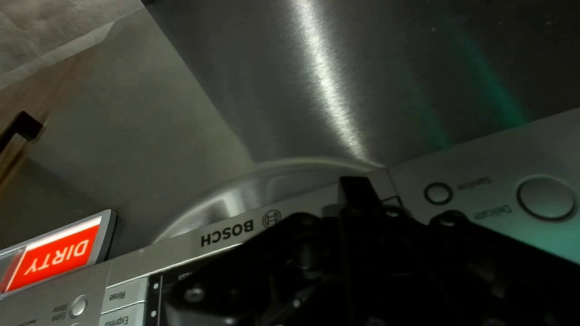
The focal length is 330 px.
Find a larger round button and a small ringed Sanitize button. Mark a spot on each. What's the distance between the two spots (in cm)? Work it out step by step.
Larger round button: pixel (546, 198), depth ≈ 14.9 cm
Small ringed Sanitize button: pixel (438, 194), depth ≈ 16.5 cm
Difference across the image ≈ 4.1 cm
Depth difference = 16.5 - 14.9 = 1.6 cm
Distance = √(difference across the image² + depth difference²) = √(4.1² + 1.6²) = 4.4 cm
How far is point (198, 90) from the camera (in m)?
0.366
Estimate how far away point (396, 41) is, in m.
0.291
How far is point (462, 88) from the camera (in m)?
0.227
